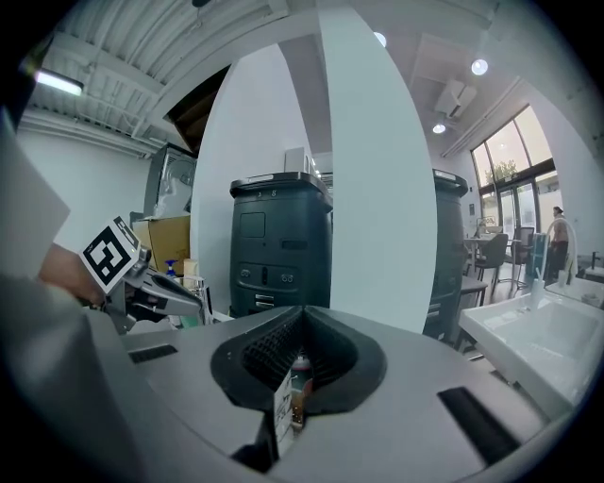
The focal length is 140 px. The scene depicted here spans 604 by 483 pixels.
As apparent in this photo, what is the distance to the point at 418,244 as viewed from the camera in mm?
229

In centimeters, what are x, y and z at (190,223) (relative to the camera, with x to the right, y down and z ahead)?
(-71.0, -8.8, 75.7)

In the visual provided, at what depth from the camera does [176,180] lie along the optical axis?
1.19m

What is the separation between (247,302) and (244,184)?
2.012ft

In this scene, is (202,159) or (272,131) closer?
(202,159)

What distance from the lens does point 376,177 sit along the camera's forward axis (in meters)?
0.25

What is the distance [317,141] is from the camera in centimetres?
466.4

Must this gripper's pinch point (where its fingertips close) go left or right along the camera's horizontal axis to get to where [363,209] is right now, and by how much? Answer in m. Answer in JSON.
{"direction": "right", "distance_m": 0.123}

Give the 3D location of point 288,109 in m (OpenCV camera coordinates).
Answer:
(-0.237, -2.041, 1.828)

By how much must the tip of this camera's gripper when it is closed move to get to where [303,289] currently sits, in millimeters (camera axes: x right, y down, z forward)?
(8, 189, 534)

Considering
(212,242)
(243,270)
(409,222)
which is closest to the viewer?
(409,222)

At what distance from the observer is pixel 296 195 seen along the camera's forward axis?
655 millimetres

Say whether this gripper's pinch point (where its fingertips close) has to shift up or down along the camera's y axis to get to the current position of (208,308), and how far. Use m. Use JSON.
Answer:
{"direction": "down", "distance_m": 0.134}

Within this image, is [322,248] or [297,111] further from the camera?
[297,111]

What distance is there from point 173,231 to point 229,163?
605 mm

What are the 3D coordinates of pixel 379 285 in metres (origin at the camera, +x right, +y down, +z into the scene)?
(0.150, 0.094, 0.251)

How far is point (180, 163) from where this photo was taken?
3.994 feet

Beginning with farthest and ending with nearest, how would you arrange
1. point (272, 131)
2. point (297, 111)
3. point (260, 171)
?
1. point (297, 111)
2. point (272, 131)
3. point (260, 171)

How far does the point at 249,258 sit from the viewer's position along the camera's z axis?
70.1 cm

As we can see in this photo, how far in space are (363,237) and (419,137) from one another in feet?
0.84

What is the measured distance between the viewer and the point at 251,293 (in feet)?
2.27

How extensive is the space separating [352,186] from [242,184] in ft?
1.94

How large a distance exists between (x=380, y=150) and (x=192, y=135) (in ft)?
9.04

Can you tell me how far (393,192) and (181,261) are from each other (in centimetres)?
106.2

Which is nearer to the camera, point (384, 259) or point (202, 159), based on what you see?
point (384, 259)

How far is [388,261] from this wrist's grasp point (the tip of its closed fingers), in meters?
0.22

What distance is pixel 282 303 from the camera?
0.65 meters
